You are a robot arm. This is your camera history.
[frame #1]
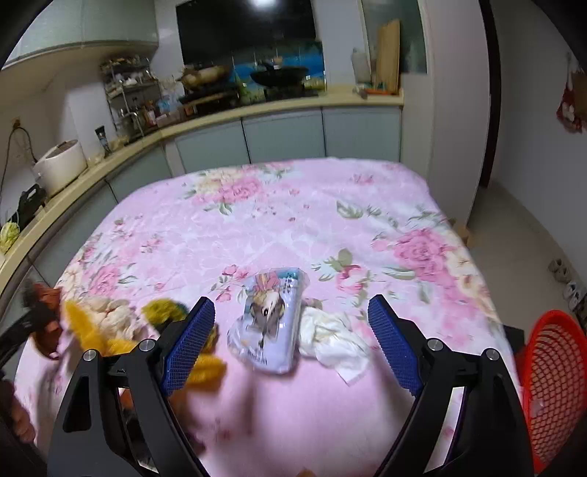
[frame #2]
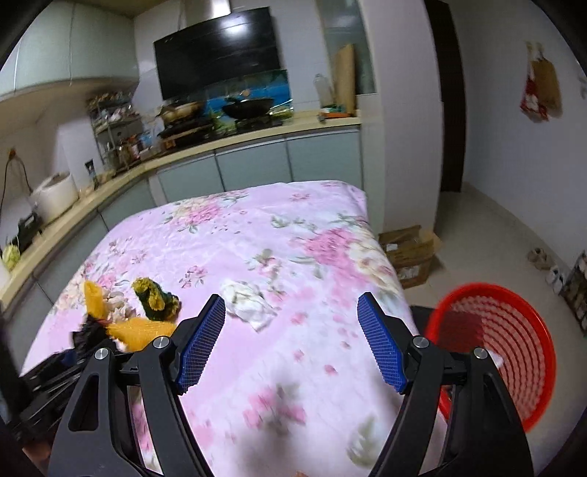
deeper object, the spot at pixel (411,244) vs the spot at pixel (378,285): the spot at pixel (411,244)
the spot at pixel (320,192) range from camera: 47 centimetres
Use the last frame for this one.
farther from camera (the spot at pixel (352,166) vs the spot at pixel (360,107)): the spot at pixel (352,166)
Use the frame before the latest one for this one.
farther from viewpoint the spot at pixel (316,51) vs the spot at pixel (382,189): the spot at pixel (316,51)
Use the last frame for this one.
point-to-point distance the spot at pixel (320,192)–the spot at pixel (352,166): 75 centimetres
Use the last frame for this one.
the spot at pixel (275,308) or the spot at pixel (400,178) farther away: the spot at pixel (400,178)
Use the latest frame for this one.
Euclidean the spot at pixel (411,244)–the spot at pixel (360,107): 70 centimetres
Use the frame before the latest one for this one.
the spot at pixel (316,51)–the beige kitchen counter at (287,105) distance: 67 centimetres
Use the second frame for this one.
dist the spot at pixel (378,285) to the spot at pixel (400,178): 82 centimetres
